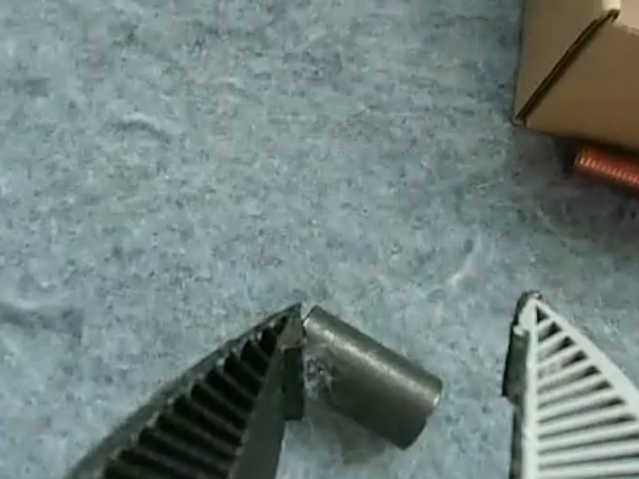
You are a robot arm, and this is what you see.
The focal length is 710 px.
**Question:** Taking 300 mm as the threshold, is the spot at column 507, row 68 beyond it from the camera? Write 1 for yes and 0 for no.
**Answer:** 0

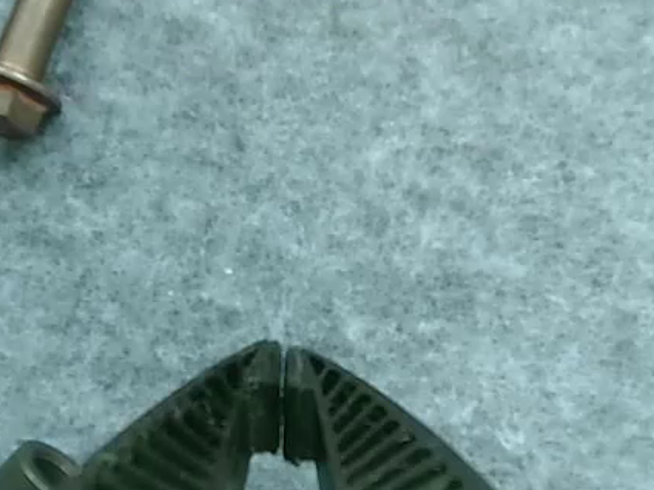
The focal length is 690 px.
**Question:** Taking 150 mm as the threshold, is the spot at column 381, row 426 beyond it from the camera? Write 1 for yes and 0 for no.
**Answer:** 0

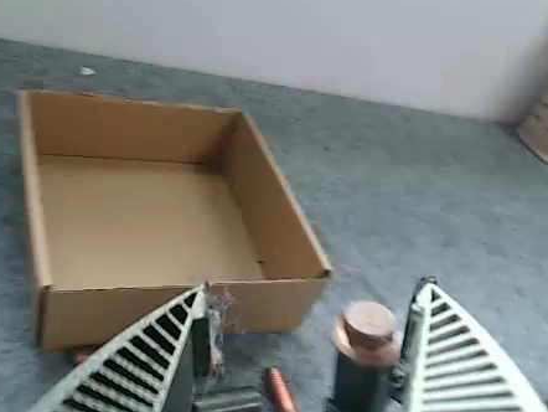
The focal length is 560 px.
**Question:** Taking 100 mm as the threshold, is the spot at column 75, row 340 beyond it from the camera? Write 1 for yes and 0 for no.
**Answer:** 1

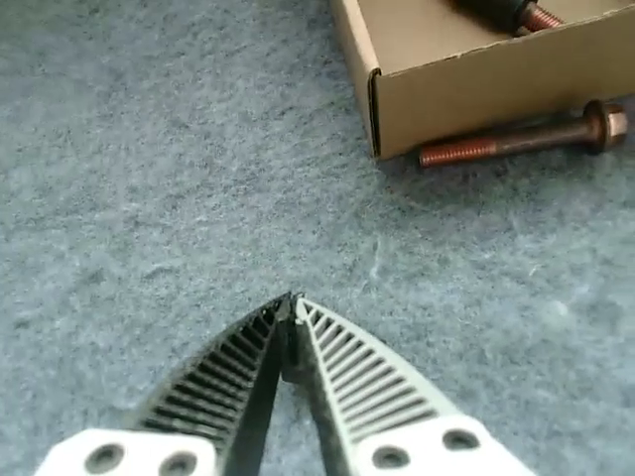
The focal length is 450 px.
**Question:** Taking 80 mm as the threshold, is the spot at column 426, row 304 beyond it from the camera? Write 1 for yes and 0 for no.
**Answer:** 1

